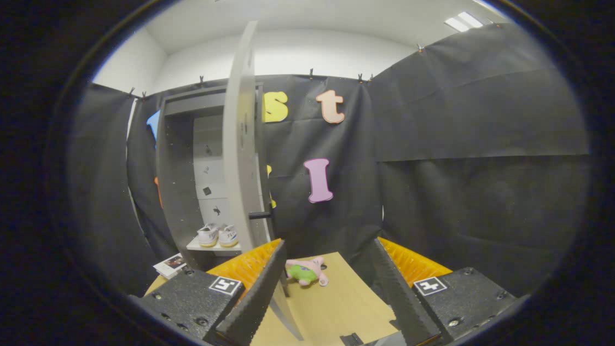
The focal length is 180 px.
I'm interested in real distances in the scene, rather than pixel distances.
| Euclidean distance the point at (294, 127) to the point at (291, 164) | 28.7 cm |
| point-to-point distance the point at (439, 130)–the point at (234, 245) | 104.6 cm |
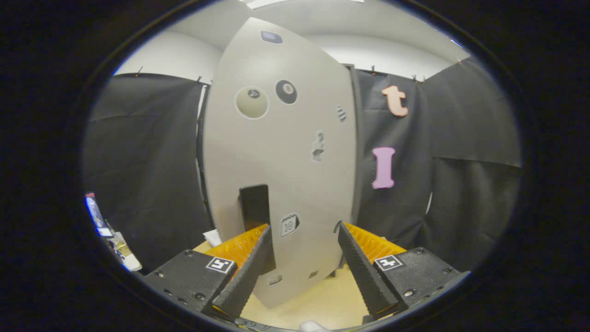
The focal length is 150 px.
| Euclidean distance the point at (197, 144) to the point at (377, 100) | 145.1 cm |
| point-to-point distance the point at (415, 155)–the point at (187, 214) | 181.5 cm |
